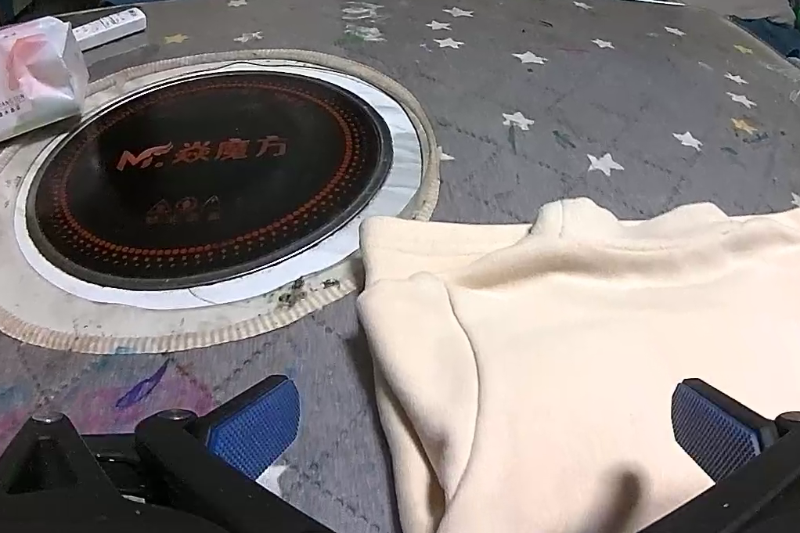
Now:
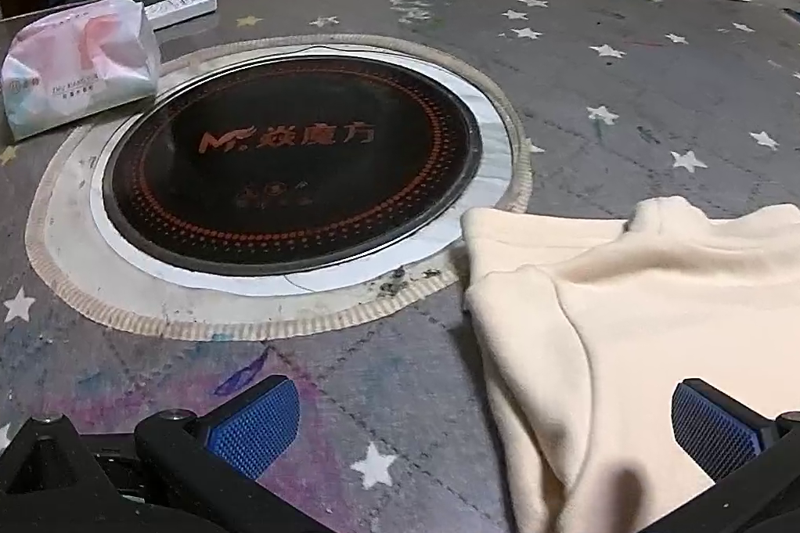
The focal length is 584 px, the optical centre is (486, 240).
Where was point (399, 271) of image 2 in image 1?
[298, 282]
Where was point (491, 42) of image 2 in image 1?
[412, 54]
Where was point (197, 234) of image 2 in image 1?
[110, 250]
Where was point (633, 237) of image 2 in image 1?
[534, 241]
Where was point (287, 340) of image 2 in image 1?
[186, 352]
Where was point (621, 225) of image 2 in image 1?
[525, 229]
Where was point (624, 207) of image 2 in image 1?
[532, 212]
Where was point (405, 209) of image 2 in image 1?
[311, 220]
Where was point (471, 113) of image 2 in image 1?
[384, 123]
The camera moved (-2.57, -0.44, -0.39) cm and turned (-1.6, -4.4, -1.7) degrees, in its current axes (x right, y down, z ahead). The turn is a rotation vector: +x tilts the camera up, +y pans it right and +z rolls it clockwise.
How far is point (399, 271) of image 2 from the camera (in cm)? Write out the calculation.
Same point in image 1: (298, 282)
Lens distortion: too large to triangulate
Depth ≈ 26.3 cm
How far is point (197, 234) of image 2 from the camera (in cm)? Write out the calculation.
Same point in image 1: (110, 250)
Lens distortion: too large to triangulate
Depth ≈ 27.3 cm
